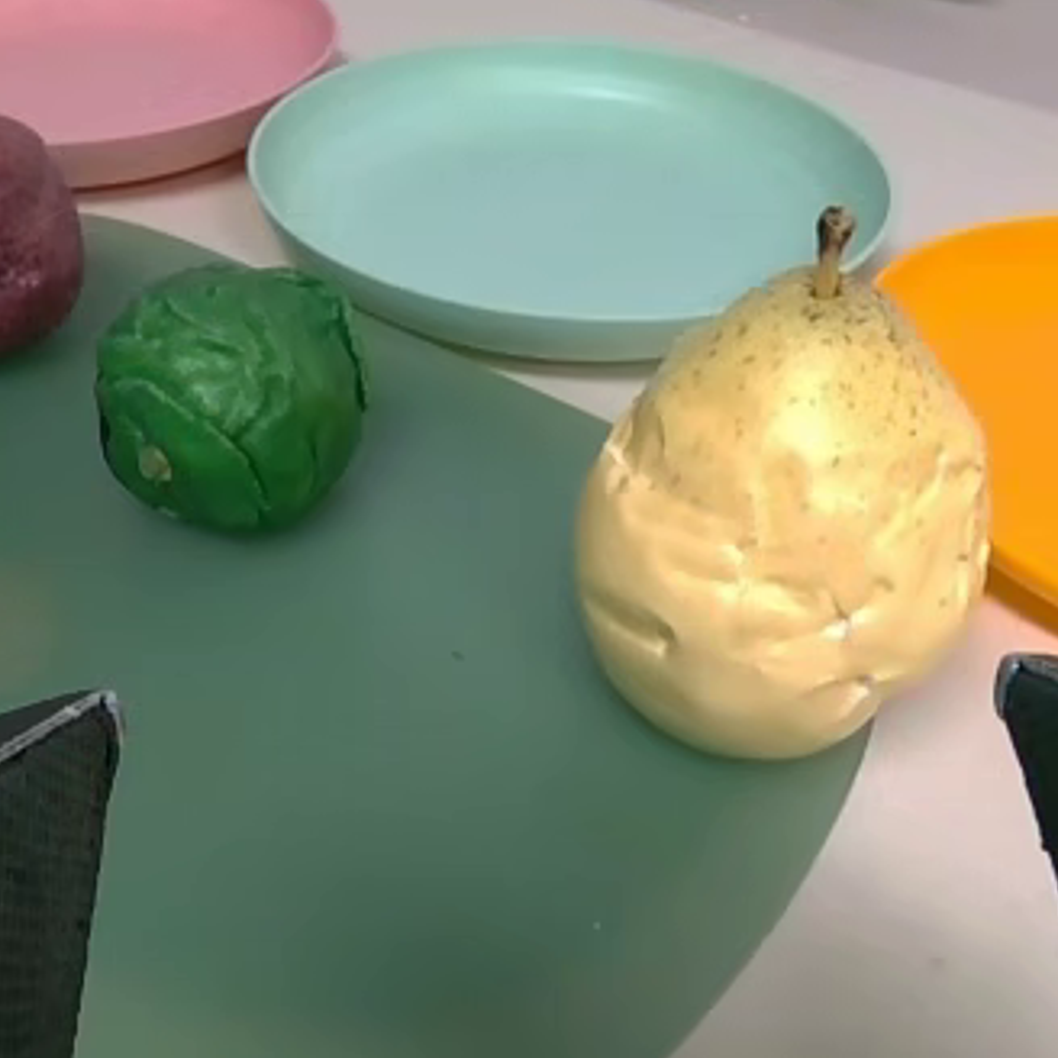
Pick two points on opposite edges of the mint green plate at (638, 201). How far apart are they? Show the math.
Actual span ≈ 18.6 cm
Opposite edges: (262, 201), (888, 201)
Apparent span = 888 - 262 = 626 px
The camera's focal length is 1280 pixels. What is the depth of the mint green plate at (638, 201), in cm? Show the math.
Depth = focal length · actual span / apparent span = 1280 · 18.6 / 626 = 38.0 cm
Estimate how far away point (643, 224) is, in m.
0.393
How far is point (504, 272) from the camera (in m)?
0.371
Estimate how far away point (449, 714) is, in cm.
24.9
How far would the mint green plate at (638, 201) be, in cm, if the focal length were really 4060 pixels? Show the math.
Depth = focal length · actual span / apparent span = 4060 · 18.6 / 626 = 120.6 cm
